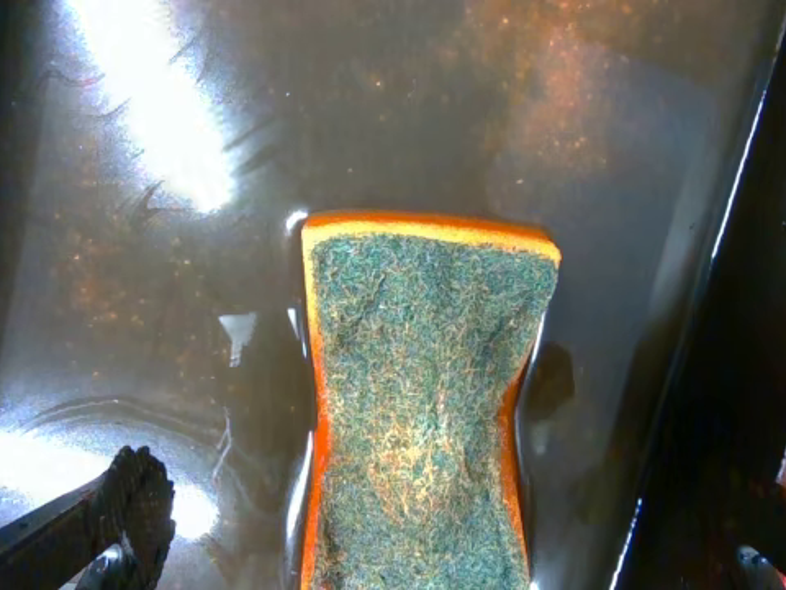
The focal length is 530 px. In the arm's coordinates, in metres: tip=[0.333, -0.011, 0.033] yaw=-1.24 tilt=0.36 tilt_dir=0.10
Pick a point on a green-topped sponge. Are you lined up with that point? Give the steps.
Green-topped sponge: at (420, 408)
Going straight down, the gripper lands at: (425, 441)
Offset right in the image ≈ -0.001 m
Offset up in the image ≈ 0.007 m
Image right, in the arm's axes = (cos(yaw), sin(yaw)) = (cos(-1.24), sin(-1.24)) = (0.325, -0.946)
Image up, in the arm's axes = (-sin(yaw), cos(yaw)) = (0.946, 0.325)
Move = offset right · image right + offset up · image up = -0.001 · (0.325, -0.946) + 0.007 · (0.946, 0.325) = (0.006, 0.003) m
New position = tip + move = (0.333, -0.011) + (0.006, 0.003) = (0.339, -0.008) m
Distance to move = √(0.006² + 0.003²) = 0.007 m
Lined up (within 0.02 m)? 0.007 < 0.02, so yes
